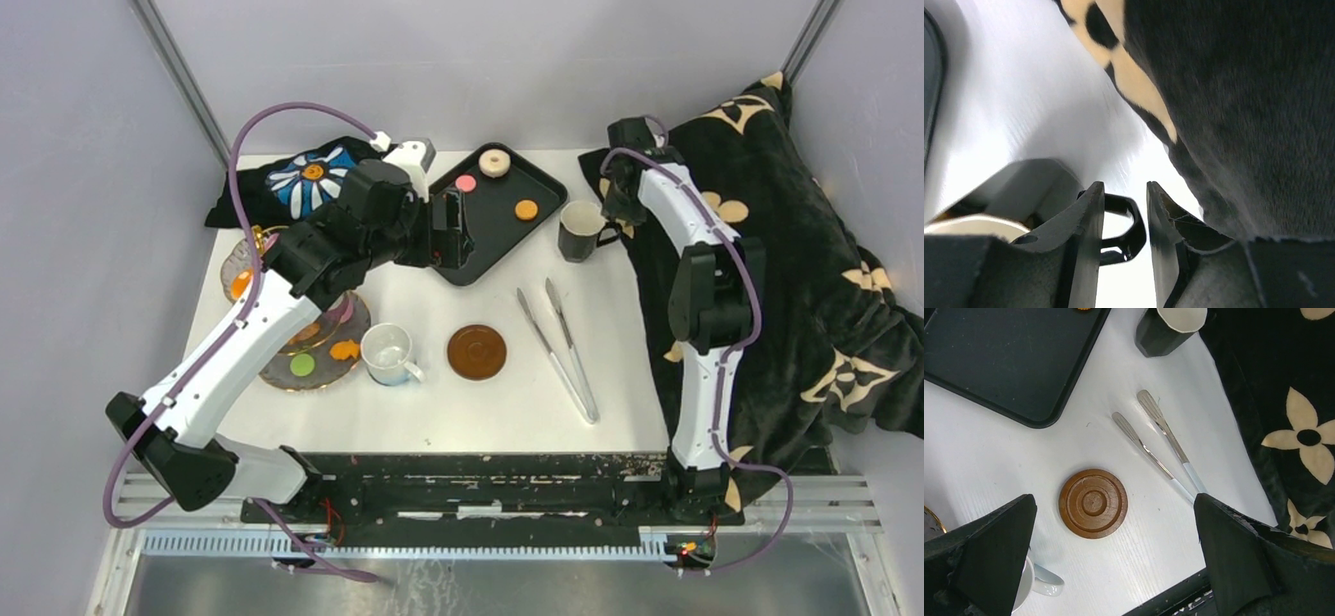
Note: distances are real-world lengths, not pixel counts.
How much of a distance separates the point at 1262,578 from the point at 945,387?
433 mm

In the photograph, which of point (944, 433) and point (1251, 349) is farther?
point (1251, 349)

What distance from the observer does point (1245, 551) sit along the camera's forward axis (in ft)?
0.300

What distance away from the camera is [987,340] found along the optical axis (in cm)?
41.0

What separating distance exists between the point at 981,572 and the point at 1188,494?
42.4 cm

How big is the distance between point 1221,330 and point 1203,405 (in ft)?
0.445

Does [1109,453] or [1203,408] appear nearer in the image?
[1109,453]

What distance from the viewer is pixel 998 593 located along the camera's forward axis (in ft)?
0.321

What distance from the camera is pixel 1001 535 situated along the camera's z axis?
10.2 centimetres

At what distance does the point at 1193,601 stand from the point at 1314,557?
1.562ft

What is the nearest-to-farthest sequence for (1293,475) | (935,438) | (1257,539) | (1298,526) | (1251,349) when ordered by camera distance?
(1257,539)
(935,438)
(1251,349)
(1293,475)
(1298,526)

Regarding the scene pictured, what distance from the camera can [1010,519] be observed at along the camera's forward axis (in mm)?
110

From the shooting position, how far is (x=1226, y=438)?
53.6cm

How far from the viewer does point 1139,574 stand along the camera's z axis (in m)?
0.457

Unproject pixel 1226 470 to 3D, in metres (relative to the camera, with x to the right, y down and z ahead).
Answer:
(0.182, 0.017, 0.530)

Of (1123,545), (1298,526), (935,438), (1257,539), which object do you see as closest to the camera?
(1257,539)

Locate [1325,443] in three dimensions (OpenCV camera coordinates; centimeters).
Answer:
(31.6, -2.9, 45.8)

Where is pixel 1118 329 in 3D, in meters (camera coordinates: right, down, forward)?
(-0.020, -0.231, 0.483)

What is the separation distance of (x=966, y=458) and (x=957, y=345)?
0.167 meters

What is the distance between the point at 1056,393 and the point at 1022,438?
0.088m

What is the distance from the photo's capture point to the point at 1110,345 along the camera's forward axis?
1.561 ft

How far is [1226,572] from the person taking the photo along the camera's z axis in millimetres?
107

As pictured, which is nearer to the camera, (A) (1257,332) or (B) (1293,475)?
(A) (1257,332)
